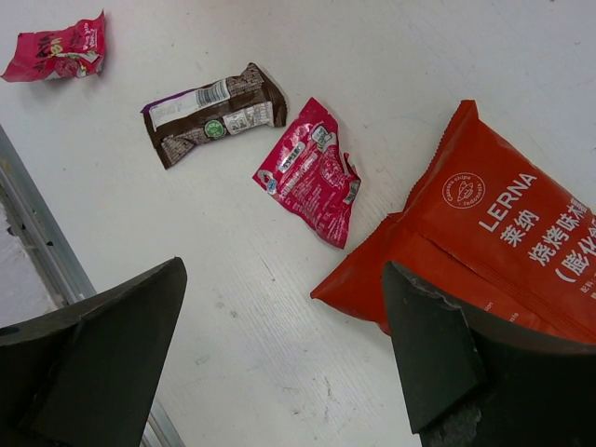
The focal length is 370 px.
Q: Are the gripper fingertips closer than 10 inches to the red chip bag at x=489, y=230?
A: yes
Q: Distance from the jaw tips to the pink candy packet at x=307, y=174 along the approach axis? Use a full sentence.
A: To be level with the pink candy packet at x=307, y=174, the gripper must still advance 6.0 inches.
Q: Do I correct left or right to get aligned with the pink candy packet at x=307, y=174? Use a full sentence.
A: Aligning the TCP with the pink candy packet at x=307, y=174 requires a shift to the right.
